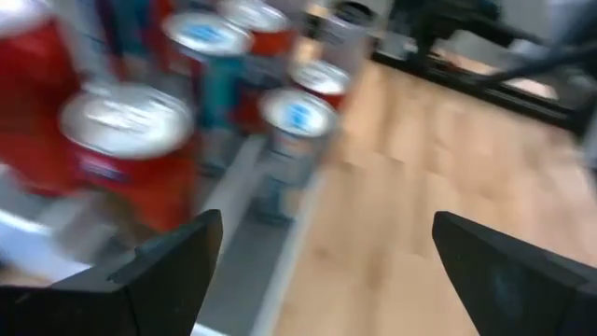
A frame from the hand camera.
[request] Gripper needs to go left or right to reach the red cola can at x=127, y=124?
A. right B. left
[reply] B
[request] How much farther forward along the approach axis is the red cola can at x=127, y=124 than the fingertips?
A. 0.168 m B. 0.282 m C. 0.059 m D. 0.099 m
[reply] C
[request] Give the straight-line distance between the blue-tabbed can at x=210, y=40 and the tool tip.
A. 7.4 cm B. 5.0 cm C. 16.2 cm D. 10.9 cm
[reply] C
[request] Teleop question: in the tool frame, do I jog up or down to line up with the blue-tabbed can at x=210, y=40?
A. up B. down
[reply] A
